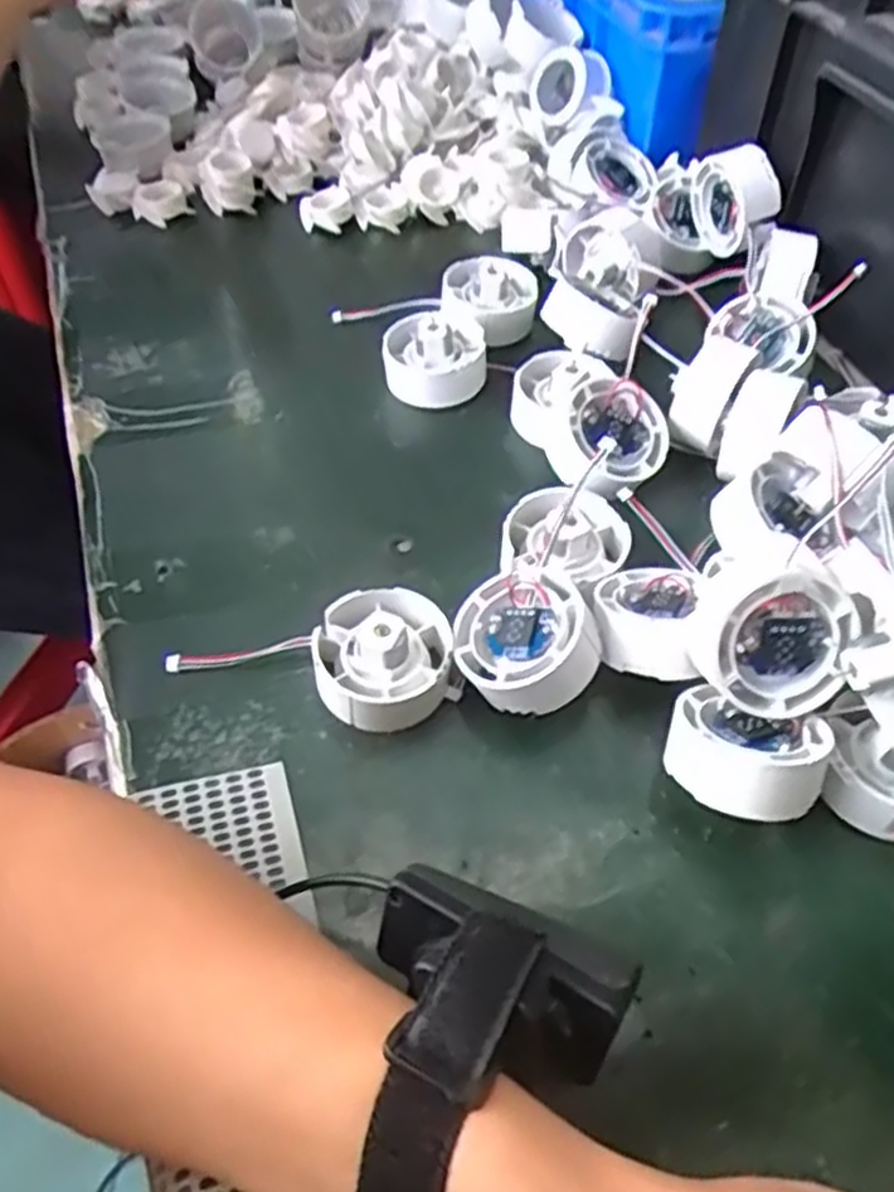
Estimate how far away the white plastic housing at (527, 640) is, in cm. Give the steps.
Edge pixels: (527, 566), (527, 715)
Physical size ≈ 5.9 cm
Size in pixels = 715 - 566 = 149 px
Focal length ≈ 880 px
Depth = focal length × physical size / size in pixels = 880 × 5.9 / 149 = 34.8 cm
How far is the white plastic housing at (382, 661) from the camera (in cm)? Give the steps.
Edge pixels: (382, 588), (382, 734)
Physical size ≈ 5.8 cm
Size in pixels = 734 - 588 = 146 px
Depth = focal length × physical size / size in pixels = 880 × 5.8 / 146 = 35.0 cm
